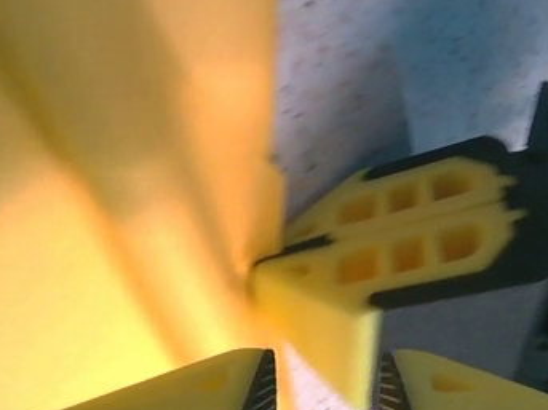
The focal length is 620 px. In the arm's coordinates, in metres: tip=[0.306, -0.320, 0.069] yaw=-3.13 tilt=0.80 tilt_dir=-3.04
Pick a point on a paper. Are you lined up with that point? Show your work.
Paper: pixel (48, 168)
Where the gripper would land if lowered straight down: (159, 257)
Error right in the image ≈ -0.014 m
Error up in the image ≈ 0.021 m
Image right, in the arm's axes = (cos(yaw), sin(yaw)) = (cos(-3.13), sin(-3.13)) = (-1.000, -0.012)
Image up, in the arm's axes = (-sin(yaw), cos(yaw)) = (0.012, -1.000)
Move = error right × image right + error up × image up = -0.014 × (-1.000, -0.012) + 0.021 × (0.012, -1.000) = (0.014, -0.021) m
Target = tip + move = (0.306, -0.320) + (0.014, -0.021) = (0.320, -0.341) m
Length of the move = √(0.014² + (-0.021)²) = 0.025 m
Lined up (within 0.02 m)? 0.025 ≥ 0.02, so no
